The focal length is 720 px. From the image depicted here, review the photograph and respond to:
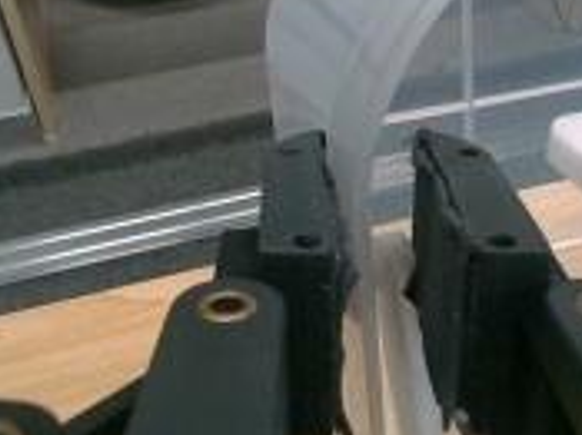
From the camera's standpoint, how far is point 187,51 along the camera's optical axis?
63.32 inches

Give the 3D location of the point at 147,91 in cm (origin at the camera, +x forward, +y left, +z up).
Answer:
(151.6, 30.2, 26.9)

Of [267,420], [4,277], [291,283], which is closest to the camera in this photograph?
[267,420]

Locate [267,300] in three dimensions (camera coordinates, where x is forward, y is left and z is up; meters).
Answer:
(0.077, 0.002, -0.009)

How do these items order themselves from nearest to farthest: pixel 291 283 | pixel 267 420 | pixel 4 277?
pixel 267 420
pixel 291 283
pixel 4 277

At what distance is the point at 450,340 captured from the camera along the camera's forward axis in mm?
89

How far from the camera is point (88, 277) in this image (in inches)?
46.90

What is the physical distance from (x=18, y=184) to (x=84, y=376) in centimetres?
106.8

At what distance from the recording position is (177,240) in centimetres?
123.1

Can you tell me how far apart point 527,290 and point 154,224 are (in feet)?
3.939

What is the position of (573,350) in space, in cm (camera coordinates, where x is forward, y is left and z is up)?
(7.1, -2.7, -1.3)

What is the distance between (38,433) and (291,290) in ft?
0.103

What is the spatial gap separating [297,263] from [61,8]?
1.845m

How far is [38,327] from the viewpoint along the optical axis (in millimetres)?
381

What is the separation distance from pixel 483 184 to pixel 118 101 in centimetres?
147.8

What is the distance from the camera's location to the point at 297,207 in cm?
9.3

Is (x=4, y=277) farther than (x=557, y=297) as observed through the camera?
Yes

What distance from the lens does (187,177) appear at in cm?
133.5

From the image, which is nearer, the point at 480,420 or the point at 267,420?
the point at 267,420

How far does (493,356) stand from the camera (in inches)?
3.37

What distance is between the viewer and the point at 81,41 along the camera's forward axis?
1.652 meters

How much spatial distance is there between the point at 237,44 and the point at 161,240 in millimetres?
593
